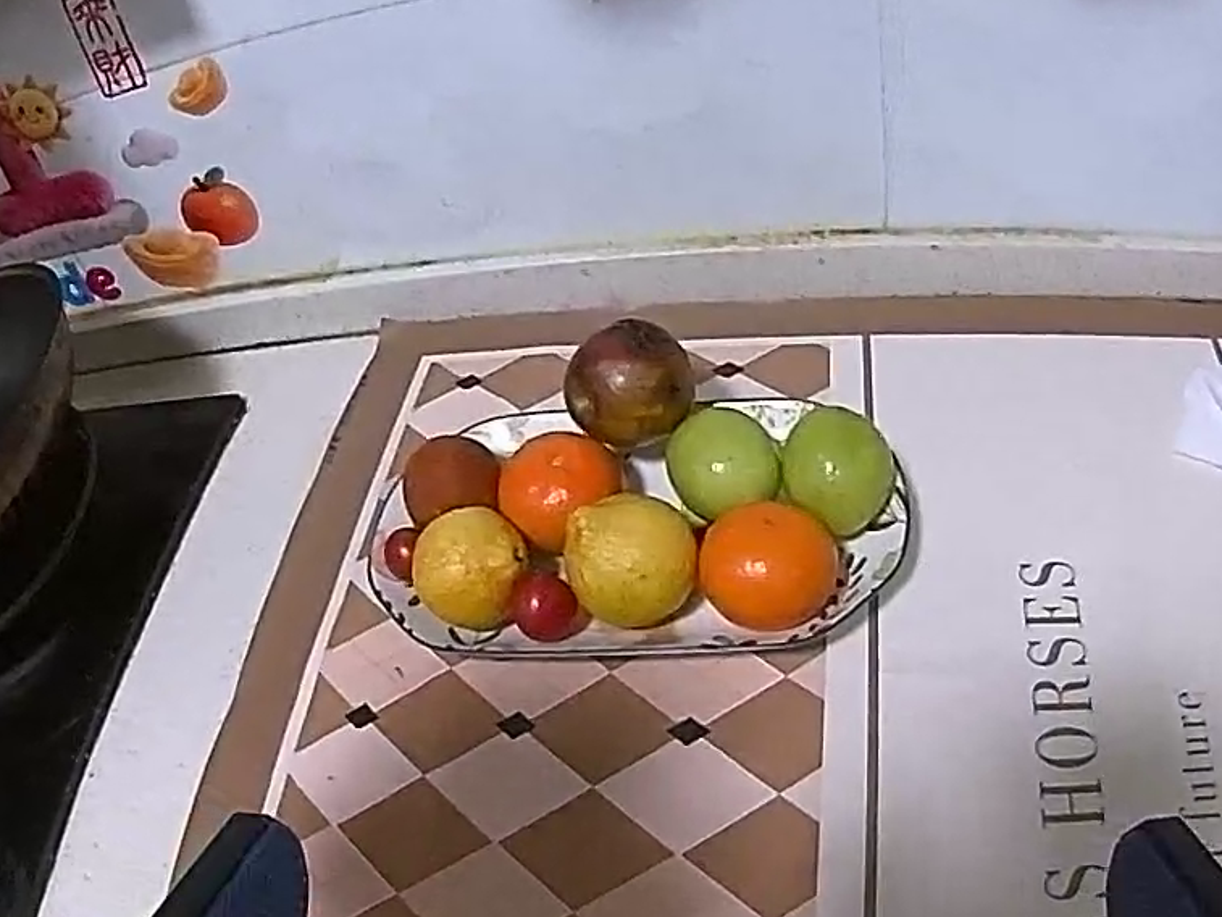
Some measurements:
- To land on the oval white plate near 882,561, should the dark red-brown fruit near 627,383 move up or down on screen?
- Down
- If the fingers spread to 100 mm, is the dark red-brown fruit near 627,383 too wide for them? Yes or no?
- No
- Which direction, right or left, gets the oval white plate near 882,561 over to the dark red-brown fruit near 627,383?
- Left
